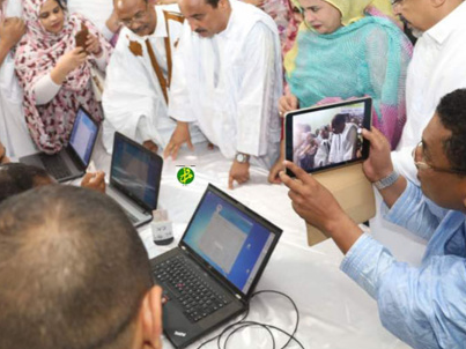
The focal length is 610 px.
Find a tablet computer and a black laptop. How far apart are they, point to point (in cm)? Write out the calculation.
Tablet computer: at (327, 134), depth ≈ 153.2 cm
Black laptop: at (213, 267), depth ≈ 155.0 cm
Difference in the image plane ≈ 44.7 cm
Depth difference = 155.0 − 153.2 = 1.8 cm
Total distance = √(difference in the image plane² + depth difference²) = √(44.7² + 1.8²) = 44.7 cm
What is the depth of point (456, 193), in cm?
120.6
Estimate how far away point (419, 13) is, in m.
1.622
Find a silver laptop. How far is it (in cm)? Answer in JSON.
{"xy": [134, 179], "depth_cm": 198.1}
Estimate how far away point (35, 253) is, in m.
0.873
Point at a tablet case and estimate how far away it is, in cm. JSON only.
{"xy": [346, 195], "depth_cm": 152.7}
